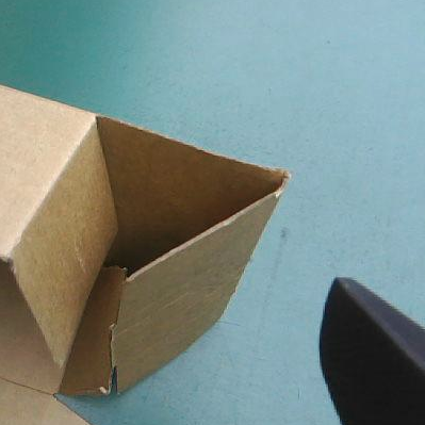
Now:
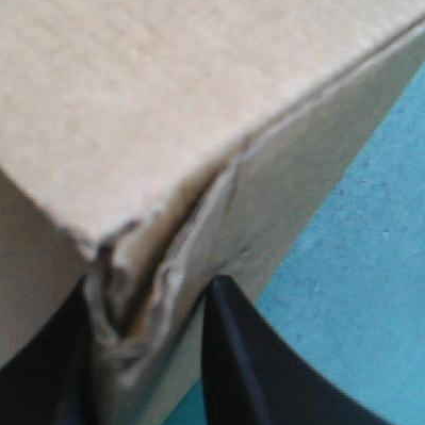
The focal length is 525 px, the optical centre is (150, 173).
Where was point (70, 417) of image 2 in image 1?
on the gripper
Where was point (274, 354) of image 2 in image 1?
on the gripper
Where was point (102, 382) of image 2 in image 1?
on the gripper
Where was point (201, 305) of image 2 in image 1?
on the gripper
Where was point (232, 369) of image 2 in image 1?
on the gripper
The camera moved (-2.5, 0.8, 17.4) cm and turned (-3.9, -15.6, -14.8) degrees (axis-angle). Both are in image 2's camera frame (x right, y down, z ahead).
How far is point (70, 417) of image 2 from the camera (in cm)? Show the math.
In image 1: it moves with the camera, so can't triangulate
Depth ≈ 7.0 cm
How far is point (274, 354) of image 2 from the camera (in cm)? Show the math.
In image 1: it moves with the camera, so can't triangulate
Depth ≈ 8.6 cm
